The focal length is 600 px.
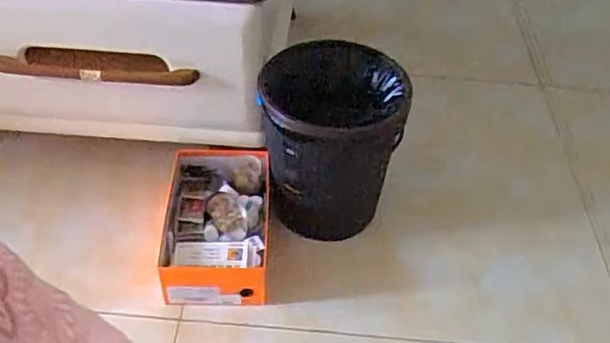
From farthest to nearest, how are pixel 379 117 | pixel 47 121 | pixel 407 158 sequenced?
pixel 407 158 > pixel 47 121 > pixel 379 117

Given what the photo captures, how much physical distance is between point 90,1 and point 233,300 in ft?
1.82

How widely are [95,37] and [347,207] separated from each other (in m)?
0.54

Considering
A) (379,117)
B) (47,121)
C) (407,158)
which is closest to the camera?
(379,117)

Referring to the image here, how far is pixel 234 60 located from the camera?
1.05 metres

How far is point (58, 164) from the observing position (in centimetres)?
118.8

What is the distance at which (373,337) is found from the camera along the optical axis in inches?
40.19

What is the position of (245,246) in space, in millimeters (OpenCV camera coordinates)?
(-104, 132, 1057)

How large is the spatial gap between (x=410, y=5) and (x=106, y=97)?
3.177 ft

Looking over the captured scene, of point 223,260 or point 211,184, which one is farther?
point 211,184

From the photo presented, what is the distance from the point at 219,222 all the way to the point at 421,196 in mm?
498

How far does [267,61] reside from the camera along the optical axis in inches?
41.42

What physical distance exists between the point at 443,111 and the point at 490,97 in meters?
0.13

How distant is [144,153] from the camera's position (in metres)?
1.19

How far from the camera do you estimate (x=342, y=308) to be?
106.0 cm

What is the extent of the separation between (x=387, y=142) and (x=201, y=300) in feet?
1.38

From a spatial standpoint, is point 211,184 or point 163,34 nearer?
point 163,34

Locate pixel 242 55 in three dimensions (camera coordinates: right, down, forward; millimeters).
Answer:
(-109, -201, 1046)

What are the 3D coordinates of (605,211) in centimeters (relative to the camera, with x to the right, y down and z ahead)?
(63.4, 8.4, 127.2)

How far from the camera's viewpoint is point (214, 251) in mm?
1045

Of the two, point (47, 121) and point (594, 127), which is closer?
point (47, 121)

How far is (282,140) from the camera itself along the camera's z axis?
3.352 ft

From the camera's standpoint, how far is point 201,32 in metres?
1.02
